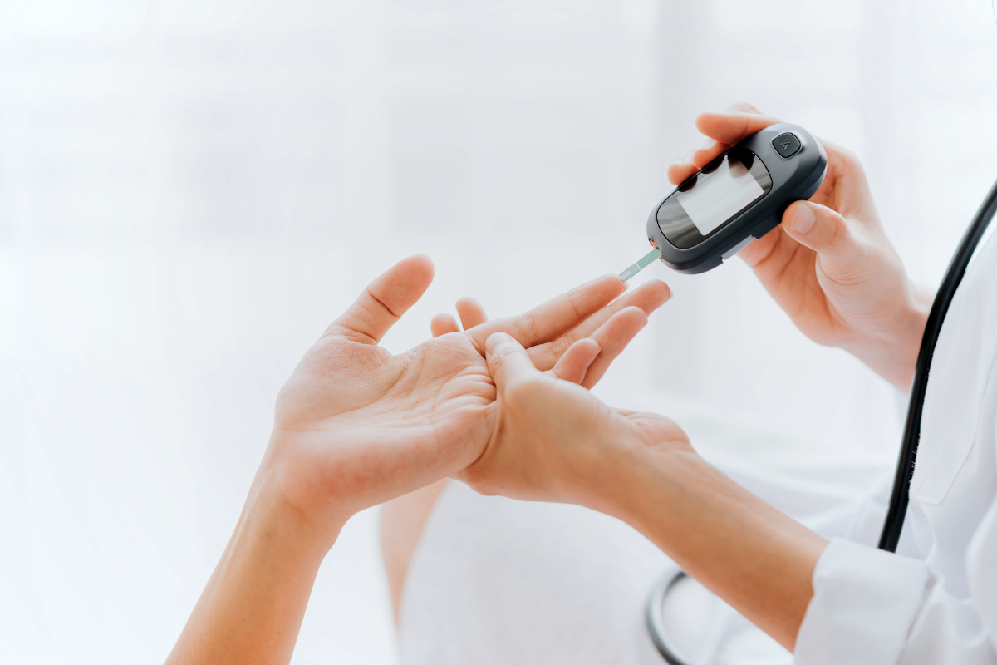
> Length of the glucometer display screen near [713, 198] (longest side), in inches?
2.1in.
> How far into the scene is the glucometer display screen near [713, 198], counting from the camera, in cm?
36.6cm.
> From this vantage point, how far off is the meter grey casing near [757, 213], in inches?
13.8in.
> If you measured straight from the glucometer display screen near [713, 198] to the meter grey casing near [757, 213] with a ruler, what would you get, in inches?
0.9in.
